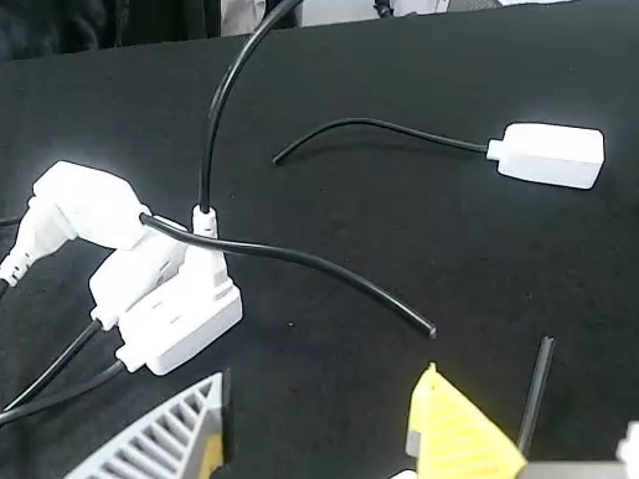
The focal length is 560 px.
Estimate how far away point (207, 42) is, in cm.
41.6
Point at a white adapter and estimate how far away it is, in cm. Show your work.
Location: (552, 154)
Endpoints: (542, 183), (549, 125)
Size in the image = √((549 − 542)² + (183 − 125)²) = 58 px
Real size ≈ 3.2 cm
Depth = focal length × real size / size in the image = 560 × 3.2 / 58 = 30.9 cm
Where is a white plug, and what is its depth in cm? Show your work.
Location: (130, 272)
Endpoints: (114, 253), (148, 293)
Size in the image = √((148 − 114)² + (293 − 253)²) = 52 px
Real size ≈ 2.3 cm
Depth = focal length × real size / size in the image = 560 × 2.3 / 52 = 24.8 cm
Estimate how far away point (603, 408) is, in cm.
23.4
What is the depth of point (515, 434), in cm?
22.7
